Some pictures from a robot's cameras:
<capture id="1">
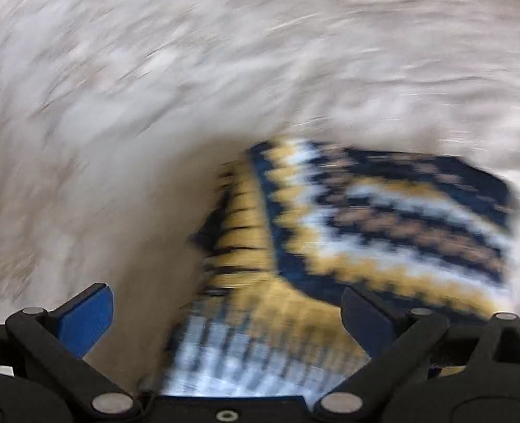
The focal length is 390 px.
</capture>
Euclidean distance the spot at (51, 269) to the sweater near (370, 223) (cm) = 21.1
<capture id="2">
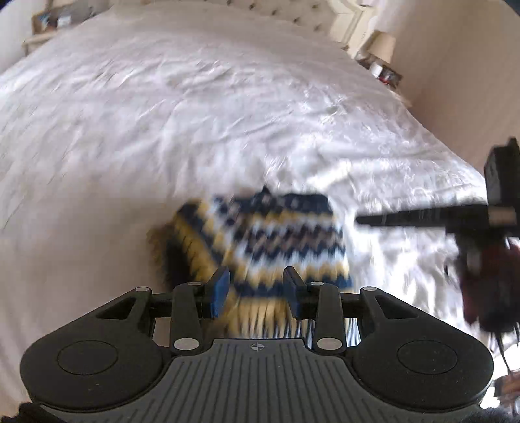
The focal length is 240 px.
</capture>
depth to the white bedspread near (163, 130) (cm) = 36.1
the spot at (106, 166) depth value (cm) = 28.6
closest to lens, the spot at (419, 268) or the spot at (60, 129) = spot at (60, 129)
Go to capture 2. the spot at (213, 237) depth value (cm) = 23.9
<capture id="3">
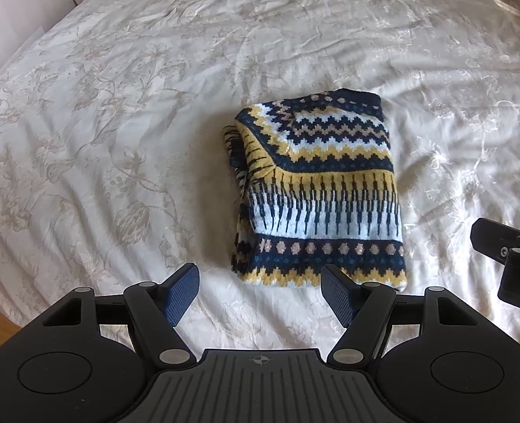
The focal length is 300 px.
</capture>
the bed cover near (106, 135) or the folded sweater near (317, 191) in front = folded sweater
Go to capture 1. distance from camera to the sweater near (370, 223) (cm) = 23.1
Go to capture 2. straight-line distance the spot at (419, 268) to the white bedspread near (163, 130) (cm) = 51.1
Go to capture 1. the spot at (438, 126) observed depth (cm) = 33.7
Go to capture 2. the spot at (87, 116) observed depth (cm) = 31.8
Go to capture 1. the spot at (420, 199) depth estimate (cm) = 24.4
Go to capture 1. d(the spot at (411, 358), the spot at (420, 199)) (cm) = 19.3
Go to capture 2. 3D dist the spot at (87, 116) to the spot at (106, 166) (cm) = 14.3
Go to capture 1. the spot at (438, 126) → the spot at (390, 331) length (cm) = 29.9
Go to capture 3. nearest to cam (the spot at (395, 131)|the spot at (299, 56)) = spot at (395, 131)
